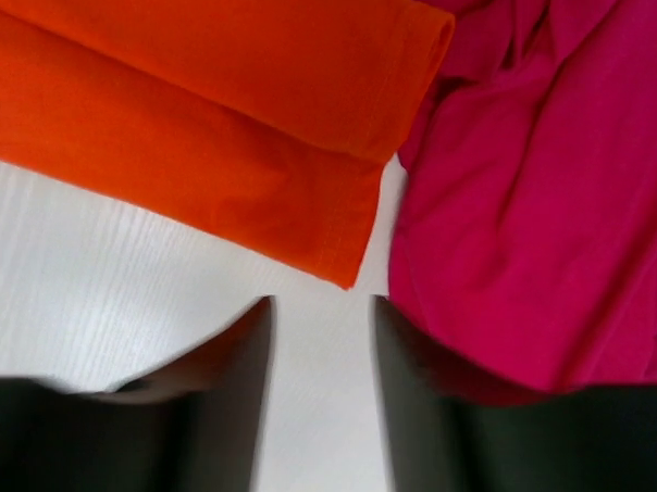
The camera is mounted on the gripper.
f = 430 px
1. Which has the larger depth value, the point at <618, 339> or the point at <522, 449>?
the point at <618, 339>
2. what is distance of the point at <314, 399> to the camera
290 mm
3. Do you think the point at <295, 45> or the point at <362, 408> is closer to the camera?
the point at <295, 45>
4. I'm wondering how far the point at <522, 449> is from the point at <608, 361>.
265 mm
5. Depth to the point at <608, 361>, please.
256 mm
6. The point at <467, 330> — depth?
256 mm
